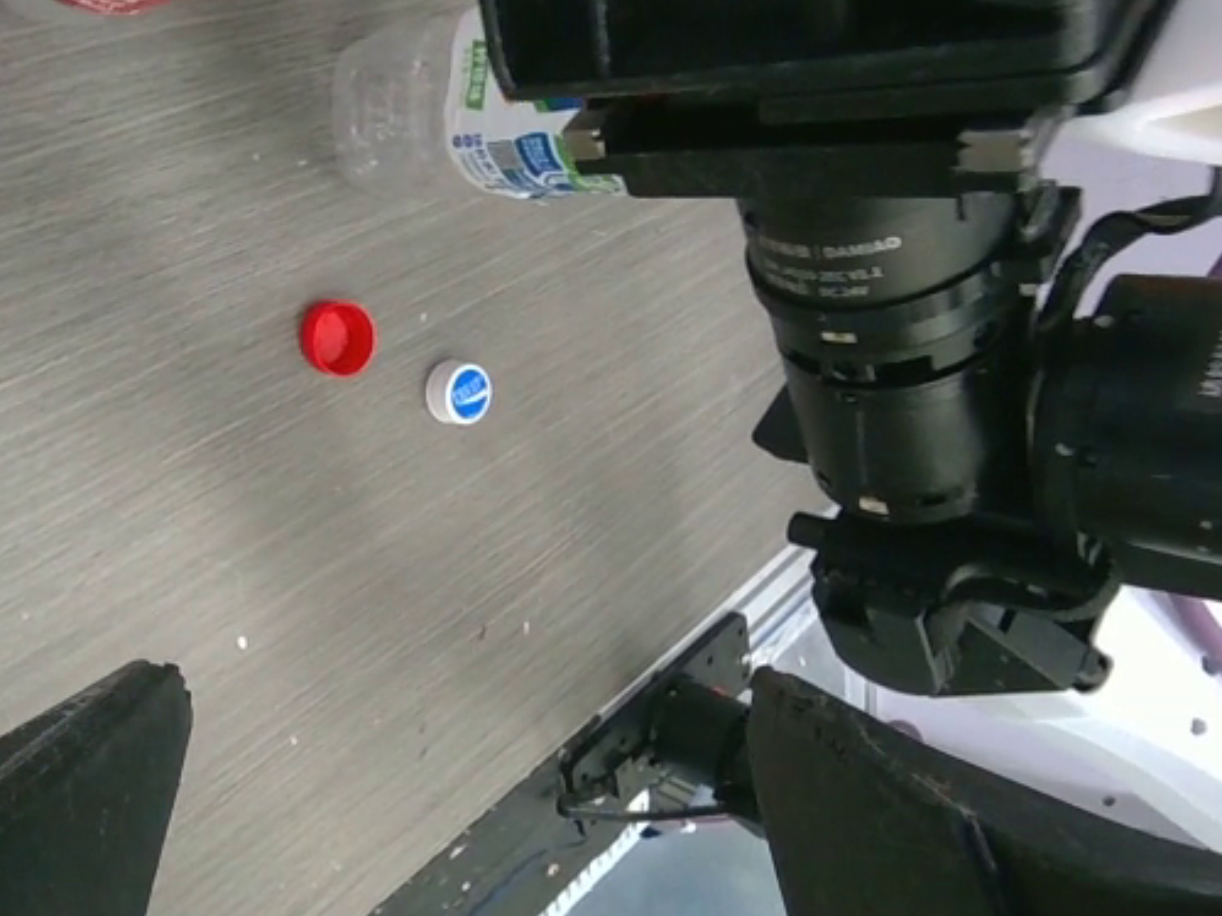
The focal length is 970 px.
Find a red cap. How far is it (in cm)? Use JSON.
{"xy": [334, 329], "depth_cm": 42.0}
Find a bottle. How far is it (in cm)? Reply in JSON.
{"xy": [422, 113], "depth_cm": 35.4}
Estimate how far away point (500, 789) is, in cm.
57.9
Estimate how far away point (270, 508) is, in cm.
42.3
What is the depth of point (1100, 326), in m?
0.20
